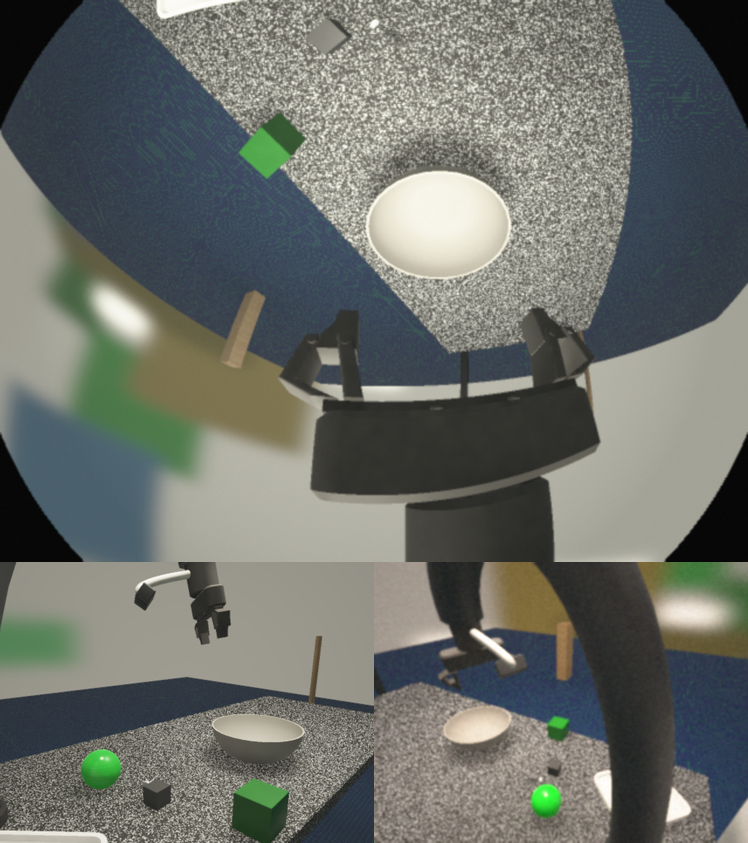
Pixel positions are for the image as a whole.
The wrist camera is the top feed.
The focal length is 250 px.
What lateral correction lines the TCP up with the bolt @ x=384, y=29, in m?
Around 0.031 m left.
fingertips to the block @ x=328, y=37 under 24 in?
yes
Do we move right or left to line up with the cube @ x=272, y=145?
Left, no doubt.
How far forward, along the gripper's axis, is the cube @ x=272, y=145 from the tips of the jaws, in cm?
I'd say 21.6 cm.
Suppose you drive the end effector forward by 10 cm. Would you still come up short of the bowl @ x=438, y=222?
yes
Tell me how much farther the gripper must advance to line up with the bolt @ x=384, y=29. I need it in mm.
It's 221 mm.
